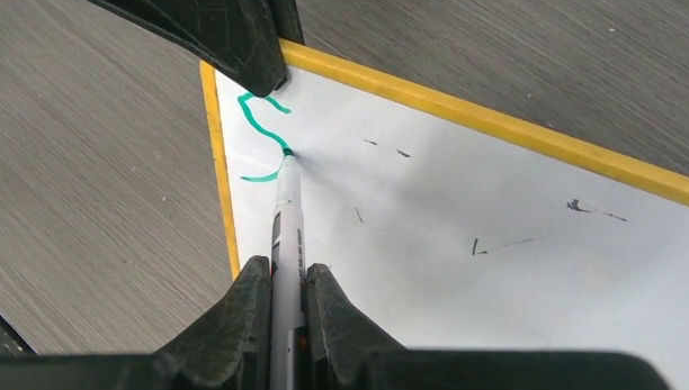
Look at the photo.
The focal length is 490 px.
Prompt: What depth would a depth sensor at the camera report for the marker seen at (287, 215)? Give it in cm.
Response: It's 14.7 cm away.

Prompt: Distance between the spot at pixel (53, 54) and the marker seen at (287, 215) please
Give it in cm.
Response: I get 34.0 cm.

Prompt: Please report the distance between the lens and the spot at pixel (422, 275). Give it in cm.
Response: Around 20.2 cm.

